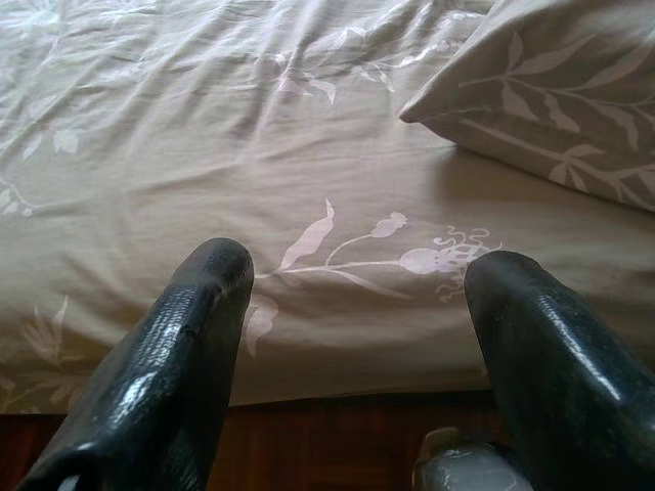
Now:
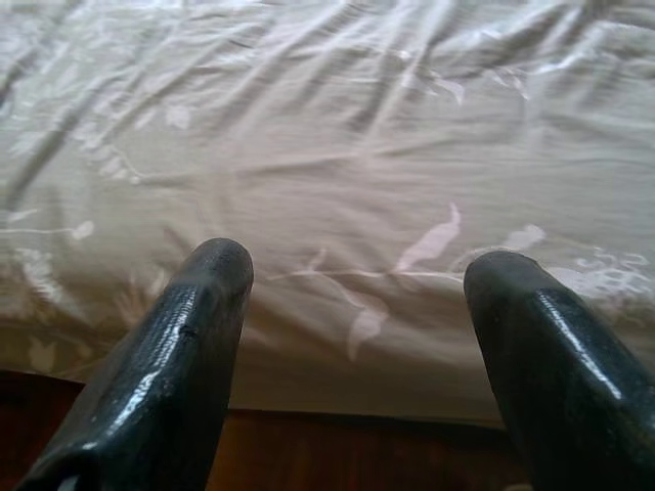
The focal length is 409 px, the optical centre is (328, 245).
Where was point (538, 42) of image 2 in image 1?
[399, 36]
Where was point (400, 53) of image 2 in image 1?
[276, 57]
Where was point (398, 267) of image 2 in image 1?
[282, 266]
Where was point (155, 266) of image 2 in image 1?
[57, 295]
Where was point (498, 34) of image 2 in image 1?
[363, 30]
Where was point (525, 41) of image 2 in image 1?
[387, 36]
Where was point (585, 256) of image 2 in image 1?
[441, 235]
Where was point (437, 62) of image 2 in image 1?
[309, 63]
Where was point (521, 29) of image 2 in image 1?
[382, 24]
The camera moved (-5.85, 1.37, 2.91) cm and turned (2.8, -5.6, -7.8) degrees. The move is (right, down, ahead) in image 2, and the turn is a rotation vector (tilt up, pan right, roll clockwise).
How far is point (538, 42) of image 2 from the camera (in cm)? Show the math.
In image 1: (399, 36)
Lens distortion: small
With the camera's turn undone = (399, 36) rotated by (-2.8, 5.6, 7.8) degrees = (465, 70)
Disparity in x = 465 − 538 = -73 px
Pixels from centre = 465 − 328 = 137 px
Depth = (focal length × move right − pixels from centre × move ahead) ÷ disparity = (409 × (-5.85) − 137 × 2.91) ÷ (-73) = (-2392.65 − 398.67) ÷ (-73) = -2791.32 ÷ (-73) = 38.2 cm
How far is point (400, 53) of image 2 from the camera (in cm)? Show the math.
In image 1: (276, 57)
Lens distortion: small
With the camera's turn undone = (276, 57) rotated by (-2.8, 5.6, 7.8) degrees = (341, 79)
Disparity in x = 341 − 400 = -59 px
Pixels from centre = 341 − 328 = 13 px
Depth = (focal length × move right − pixels from centre × move ahead) ÷ disparity = (409 × (-5.85) − 13 × 2.91) ÷ (-59) = (-2392.65 − 37.83) ÷ (-59) = -2430.48 ÷ (-59) = 41.2 cm
